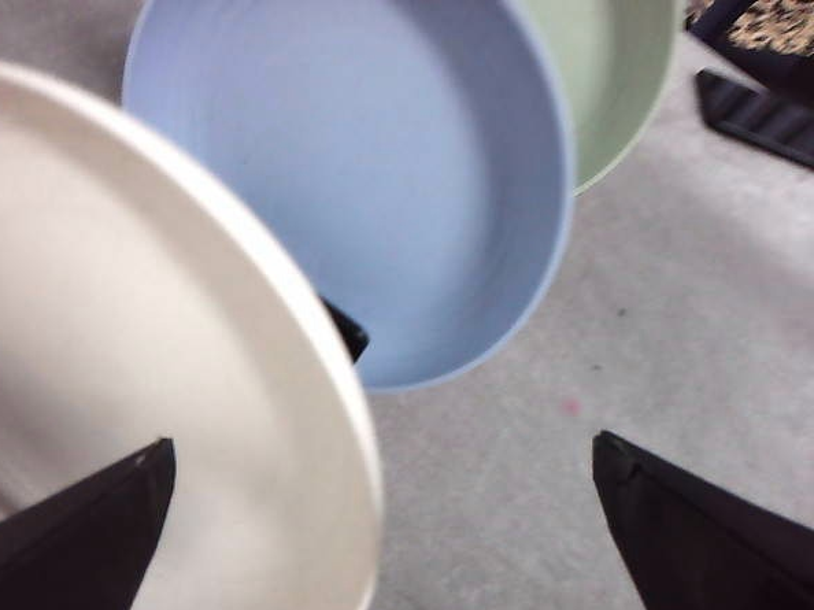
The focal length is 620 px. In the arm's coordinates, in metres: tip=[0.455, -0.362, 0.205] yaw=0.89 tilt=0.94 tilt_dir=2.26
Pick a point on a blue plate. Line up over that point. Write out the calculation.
Blue plate: pixel (389, 130)
Going straight down, the gripper lands at: (342, 536)
Gap right in the image ~ 0.012 m
Gap up in the image ~ 0.150 m
Image right, in the arm's axes = (cos(yaw), sin(yaw)) = (cos(0.89), sin(0.89)) = (0.629, 0.777)
Image up, in the arm's axes = (-sin(yaw), cos(yaw)) = (-0.777, 0.629)
Move = gap right * image right + gap up * image up = 0.012 * (0.629, 0.777) + 0.150 * (-0.777, 0.629) = (-0.109, 0.104) m
Goal = tip + move = (0.455, -0.362) + (-0.109, 0.104) = (0.346, -0.258) m
Length of the move = sqrt((-0.109)**2 + 0.104**2) = 0.151 m
Lined up before moving (within 0.02 m)? 0.151 >= 0.02, so no
